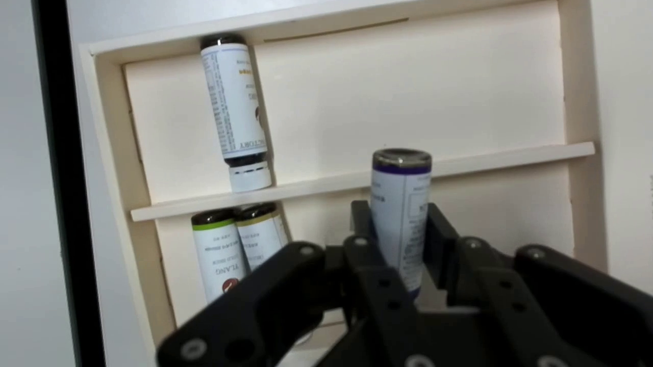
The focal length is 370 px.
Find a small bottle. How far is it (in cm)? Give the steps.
Location: (225, 52)
Endpoints: (221, 35), (253, 189)
Apparent span = sqrt((253 - 221)^2 + (189 - 35)^2) = 157 px
True span: about 8.1 cm
Distance from the camera = focal length * true span / apparent span = 370 * 8.1 / 157 = 19.1 cm
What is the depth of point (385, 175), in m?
0.151
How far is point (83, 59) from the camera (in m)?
0.189
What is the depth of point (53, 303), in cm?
23.1
